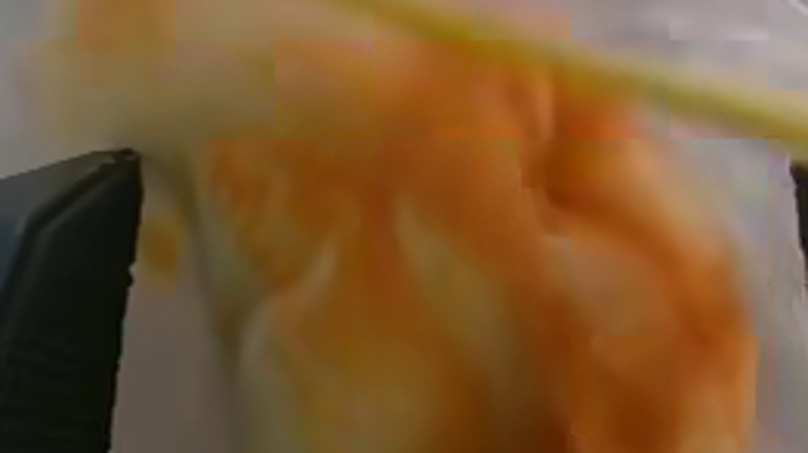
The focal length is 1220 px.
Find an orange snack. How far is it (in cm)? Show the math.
Pixel: (473, 288)
Edges: (230, 367), (682, 179)
Span in pixels = sqrt((682 - 230)^2 + (367 - 179)^2) = 490 px
Physical span ≈ 3.8 cm
Depth = focal length * physical span / span in pixels = 1220 * 3.8 / 490 = 9.5 cm
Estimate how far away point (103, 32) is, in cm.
10.2
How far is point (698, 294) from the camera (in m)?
0.09
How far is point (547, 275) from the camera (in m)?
0.09
